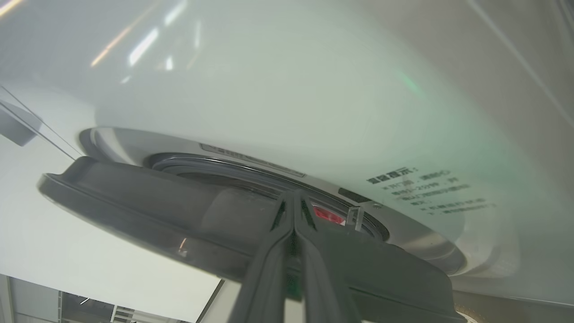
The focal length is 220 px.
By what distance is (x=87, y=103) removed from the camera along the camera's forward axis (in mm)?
110

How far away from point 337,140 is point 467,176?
0.152 ft

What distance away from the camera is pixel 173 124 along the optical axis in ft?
0.341

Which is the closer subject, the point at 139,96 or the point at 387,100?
the point at 387,100

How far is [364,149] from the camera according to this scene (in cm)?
7.7

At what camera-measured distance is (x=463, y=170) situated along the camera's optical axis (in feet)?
0.235

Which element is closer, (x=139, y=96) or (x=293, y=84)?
(x=293, y=84)

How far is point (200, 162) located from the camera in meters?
0.180

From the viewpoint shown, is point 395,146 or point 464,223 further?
point 464,223

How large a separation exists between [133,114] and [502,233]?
7.55 inches

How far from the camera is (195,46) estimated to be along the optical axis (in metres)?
0.062

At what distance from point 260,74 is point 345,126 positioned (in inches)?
1.23

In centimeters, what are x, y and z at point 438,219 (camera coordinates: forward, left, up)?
(10.8, -7.6, -3.0)

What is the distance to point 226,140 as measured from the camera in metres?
0.102

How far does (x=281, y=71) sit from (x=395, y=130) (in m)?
0.038

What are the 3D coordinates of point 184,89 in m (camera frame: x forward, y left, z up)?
(0.080, 0.038, 0.026)

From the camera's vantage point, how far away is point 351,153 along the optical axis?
0.081 metres
